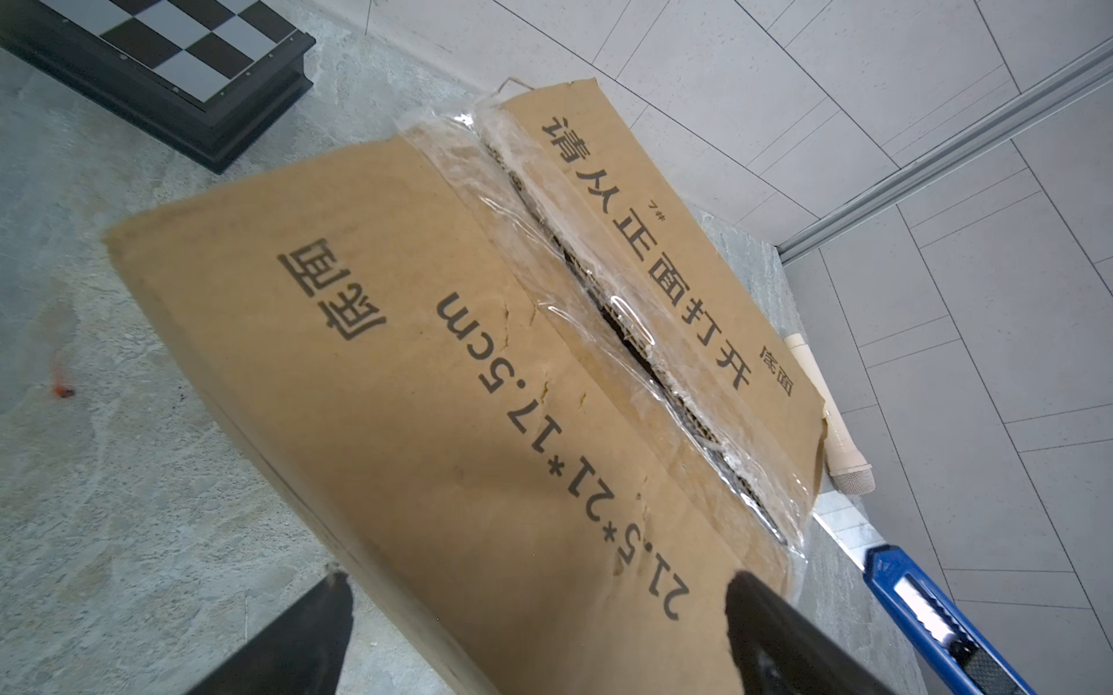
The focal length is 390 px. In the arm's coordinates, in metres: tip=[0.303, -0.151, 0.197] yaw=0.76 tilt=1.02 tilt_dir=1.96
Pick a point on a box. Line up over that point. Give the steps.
Box: pixel (422, 391)
Where the gripper would land: (516, 593)
Offset right in the image ≈ -0.032 m
Offset up in the image ≈ 0.045 m
Image right, in the arm's axes = (cos(yaw), sin(yaw)) = (cos(0.76), sin(0.76)) = (0.725, 0.689)
Image up, in the arm's axes = (-sin(yaw), cos(yaw)) = (-0.689, 0.725)
Move = offset right · image right + offset up · image up = -0.032 · (0.725, 0.689) + 0.045 · (-0.689, 0.725) = (-0.054, 0.011) m
Target = tip + move = (0.303, -0.151) + (-0.054, 0.011) = (0.249, -0.140) m
Distance to move = √((-0.054)² + 0.011²) = 0.055 m
Lined up before moving (within 0.02 m)? 0.055 ≥ 0.02, so no
